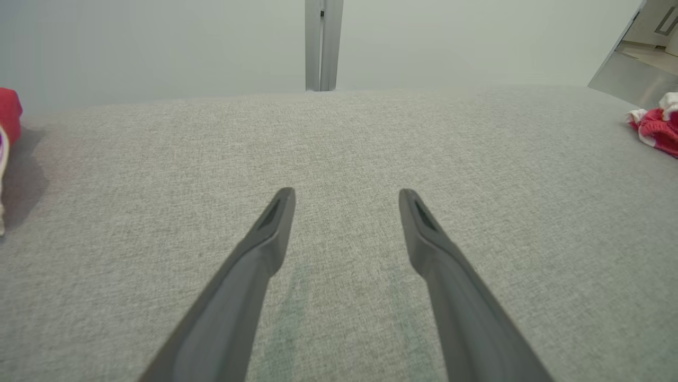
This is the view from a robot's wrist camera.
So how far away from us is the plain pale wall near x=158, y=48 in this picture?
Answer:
About 47.3 centimeters
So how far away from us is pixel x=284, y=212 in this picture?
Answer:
About 9.0 centimeters
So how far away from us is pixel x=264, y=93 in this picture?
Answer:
About 58.6 centimeters
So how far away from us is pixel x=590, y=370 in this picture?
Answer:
About 11.0 centimeters
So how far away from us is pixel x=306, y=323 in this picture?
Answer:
About 11.3 centimeters
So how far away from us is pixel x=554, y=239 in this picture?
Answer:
About 16.1 centimeters
